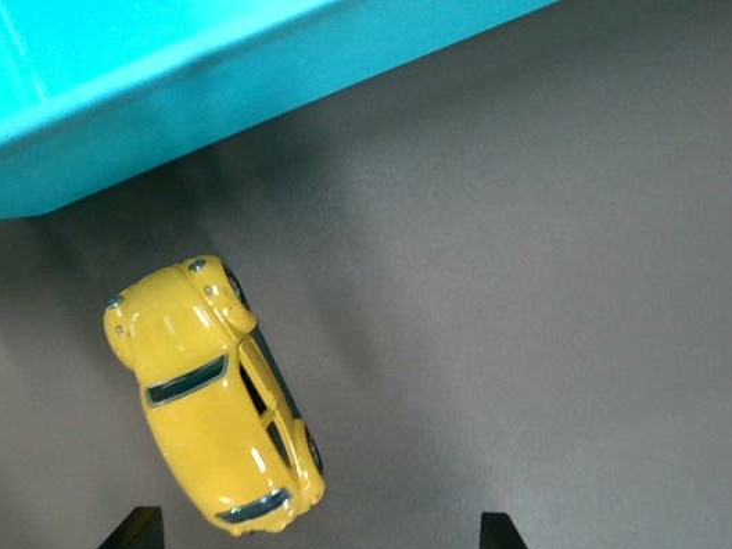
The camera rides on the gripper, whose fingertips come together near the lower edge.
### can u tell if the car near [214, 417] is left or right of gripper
The lateral correction needed for the car near [214, 417] is to the left.

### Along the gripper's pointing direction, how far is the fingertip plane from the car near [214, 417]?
Counting only the direction the gripper points, the car near [214, 417] is ahead of the jaw tips by 1.4 centimeters.

